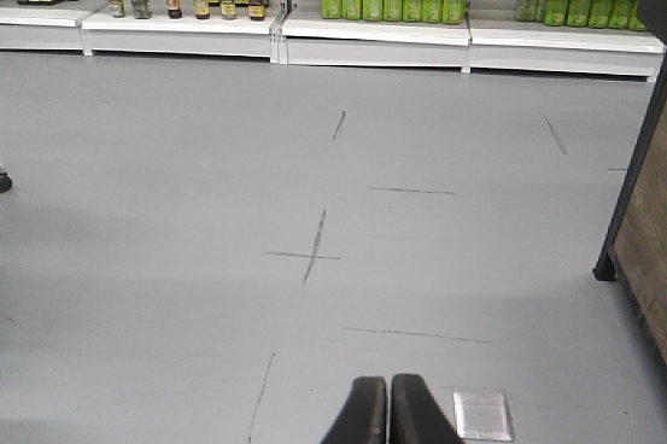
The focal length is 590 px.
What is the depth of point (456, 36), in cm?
292.2
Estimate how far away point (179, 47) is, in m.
2.958
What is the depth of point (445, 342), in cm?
142.0
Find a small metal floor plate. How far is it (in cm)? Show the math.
Position in the image: (485, 416)
Opposite edges: (455, 416), (510, 416)
Size in the image = 510 - 455 = 55 px
Physical size ~ 11.5 cm
Depth = focal length * physical size / size in the image = 590 * 11.5 / 55 = 123.4 cm
